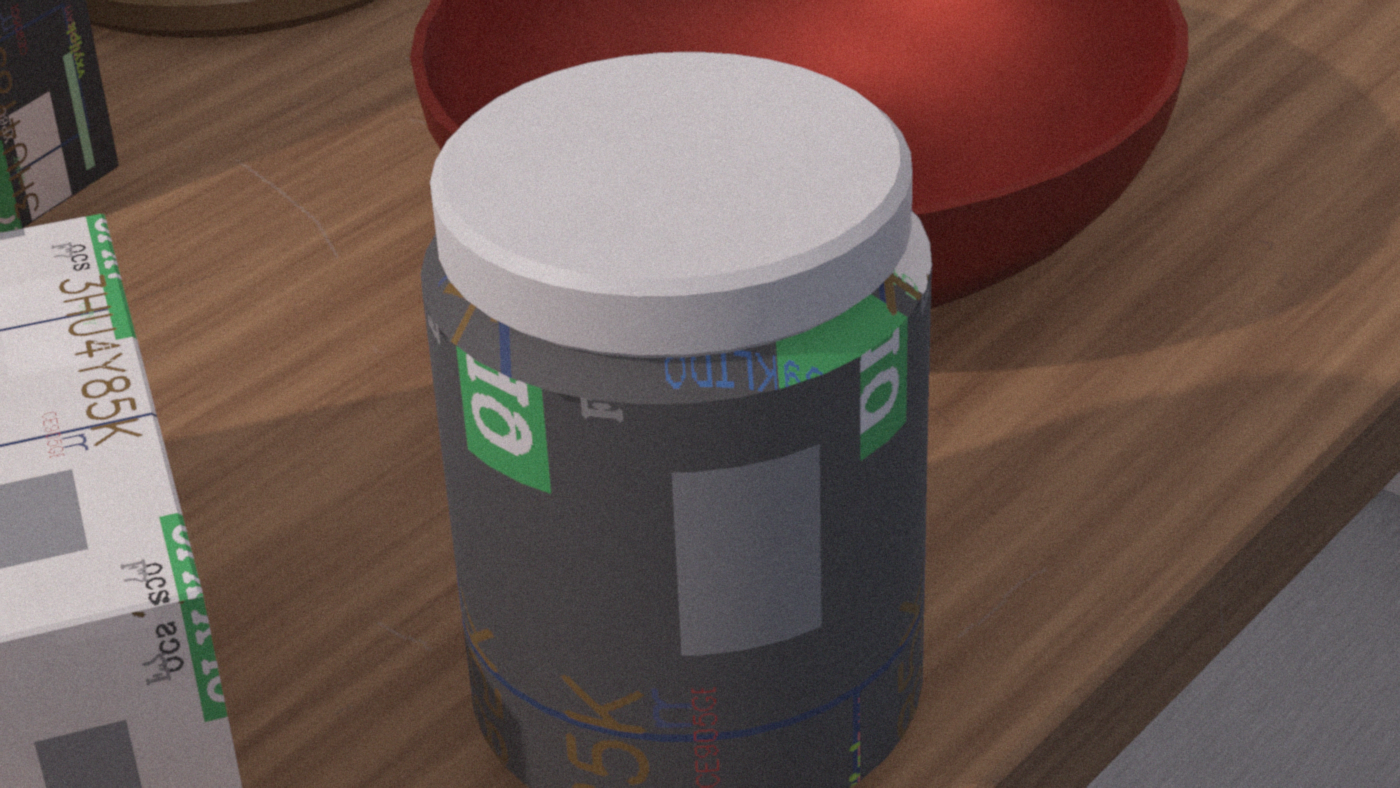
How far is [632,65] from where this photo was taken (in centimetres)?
43.2

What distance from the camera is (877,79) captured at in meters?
0.66

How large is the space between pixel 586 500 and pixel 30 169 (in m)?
0.29

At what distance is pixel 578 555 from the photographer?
0.40m

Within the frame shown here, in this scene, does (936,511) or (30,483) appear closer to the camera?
(30,483)

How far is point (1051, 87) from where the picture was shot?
2.068ft

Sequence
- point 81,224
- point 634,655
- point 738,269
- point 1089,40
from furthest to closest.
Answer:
point 1089,40 > point 81,224 > point 634,655 > point 738,269

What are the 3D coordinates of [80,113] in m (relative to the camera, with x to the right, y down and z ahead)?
(-0.165, -0.075, 0.638)

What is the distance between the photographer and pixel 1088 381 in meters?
0.56

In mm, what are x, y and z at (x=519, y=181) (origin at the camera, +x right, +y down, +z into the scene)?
(-30, -35, 399)

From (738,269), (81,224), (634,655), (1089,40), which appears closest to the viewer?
(738,269)

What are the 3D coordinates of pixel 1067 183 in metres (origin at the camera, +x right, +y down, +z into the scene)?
(0.081, -0.046, 0.525)

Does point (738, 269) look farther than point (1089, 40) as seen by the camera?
No

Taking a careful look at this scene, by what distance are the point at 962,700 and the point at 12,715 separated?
0.592ft

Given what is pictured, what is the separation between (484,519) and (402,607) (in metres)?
0.09

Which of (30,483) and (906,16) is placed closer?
(30,483)

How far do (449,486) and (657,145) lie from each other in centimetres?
7.2

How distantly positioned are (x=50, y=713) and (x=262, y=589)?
0.361ft

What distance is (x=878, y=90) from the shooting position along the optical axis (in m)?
0.66

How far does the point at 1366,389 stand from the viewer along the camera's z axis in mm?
549

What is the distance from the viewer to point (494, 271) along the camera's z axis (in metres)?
0.38

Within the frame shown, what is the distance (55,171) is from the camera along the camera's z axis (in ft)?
2.08

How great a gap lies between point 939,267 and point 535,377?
0.534ft
